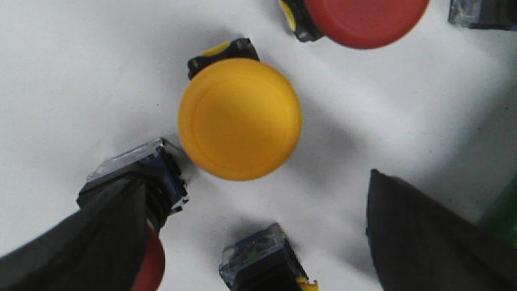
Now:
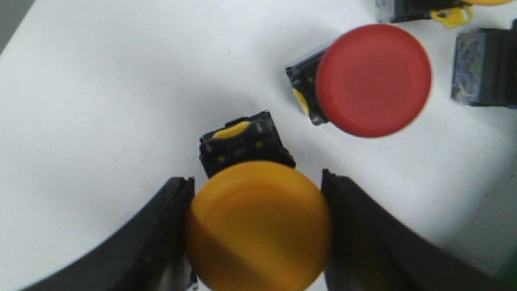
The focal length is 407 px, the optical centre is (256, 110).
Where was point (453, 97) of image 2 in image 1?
[450, 21]
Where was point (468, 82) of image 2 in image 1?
[467, 2]
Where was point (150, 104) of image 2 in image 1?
[120, 21]
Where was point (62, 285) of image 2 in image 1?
on the gripper
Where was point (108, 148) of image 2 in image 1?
[75, 69]
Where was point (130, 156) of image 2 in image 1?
[100, 79]
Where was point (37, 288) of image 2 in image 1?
on the gripper
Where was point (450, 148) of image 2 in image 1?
[445, 76]
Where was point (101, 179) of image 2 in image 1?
[68, 104]
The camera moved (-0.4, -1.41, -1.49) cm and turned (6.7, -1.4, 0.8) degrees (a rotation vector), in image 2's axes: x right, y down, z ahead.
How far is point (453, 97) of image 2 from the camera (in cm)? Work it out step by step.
In image 1: (450, 21)
Lens distortion: small
Without the rotation = (450, 21) rotated by (-6.7, 1.4, -0.8) degrees = (458, 66)
Shift in y = 66 - 97 = -31 px
Pixels from centre = 66 - 110 = -44 px
Depth = (focal length · move down - pixels from centre · move ahead) / shift = (407 · (-1.41) - (-44) · (-1.49)) / (-31) = (-573.87 - 65.56) / (-31) = -639.43 / (-31) = 20.6 cm
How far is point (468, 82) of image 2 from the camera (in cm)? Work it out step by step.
In image 1: (467, 2)
Lens distortion: small
Without the rotation = (467, 2) rotated by (-6.7, 1.4, -0.8) degrees = (473, 48)
Shift in y = 48 - 82 = -34 px
Pixels from centre = 48 - 110 = -62 px
Depth = (focal length · move down - pixels from centre · move ahead) / shift = (407 · (-1.41) - (-62) · (-1.49)) / (-34) = (-573.87 - 92.38) / (-34) = -666.25 / (-34) = 19.6 cm
